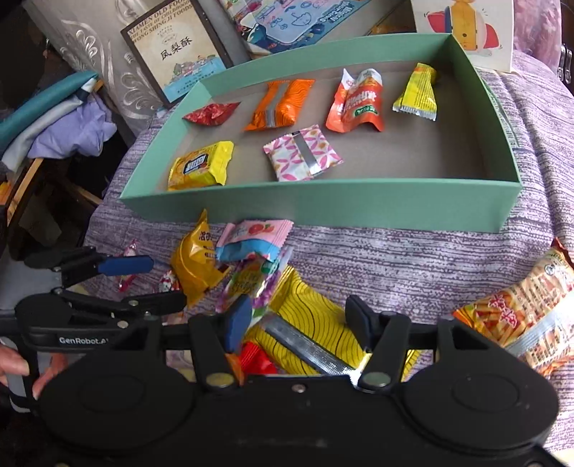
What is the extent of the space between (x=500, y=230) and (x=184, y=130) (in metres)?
0.403

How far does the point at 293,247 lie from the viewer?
21.3 cm

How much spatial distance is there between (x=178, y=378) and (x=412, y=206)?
0.156 meters

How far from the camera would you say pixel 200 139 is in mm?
354

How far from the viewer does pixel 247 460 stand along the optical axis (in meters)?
0.033

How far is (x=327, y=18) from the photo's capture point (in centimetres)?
32.1

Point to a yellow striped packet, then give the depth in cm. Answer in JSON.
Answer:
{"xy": [312, 309], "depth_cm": 16.7}

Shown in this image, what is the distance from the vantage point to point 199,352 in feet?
0.216

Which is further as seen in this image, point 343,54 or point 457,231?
point 343,54

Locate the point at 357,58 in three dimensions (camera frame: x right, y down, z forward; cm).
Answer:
(7.6, -22.7, 27.8)

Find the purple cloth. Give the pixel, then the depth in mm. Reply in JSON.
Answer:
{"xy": [413, 259], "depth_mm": 174}

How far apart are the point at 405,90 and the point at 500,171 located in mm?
117

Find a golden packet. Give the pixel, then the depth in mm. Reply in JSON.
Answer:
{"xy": [194, 266], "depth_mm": 211}

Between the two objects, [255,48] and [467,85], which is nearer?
[467,85]

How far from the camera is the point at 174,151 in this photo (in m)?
0.339

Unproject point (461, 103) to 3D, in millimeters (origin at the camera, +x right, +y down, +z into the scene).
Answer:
(171, -138, 214)

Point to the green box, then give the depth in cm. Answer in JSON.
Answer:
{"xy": [323, 212], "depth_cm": 19.3}

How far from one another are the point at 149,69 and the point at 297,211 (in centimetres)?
49.2

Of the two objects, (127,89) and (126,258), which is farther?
(127,89)

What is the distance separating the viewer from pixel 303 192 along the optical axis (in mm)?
175

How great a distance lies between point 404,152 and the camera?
0.216m
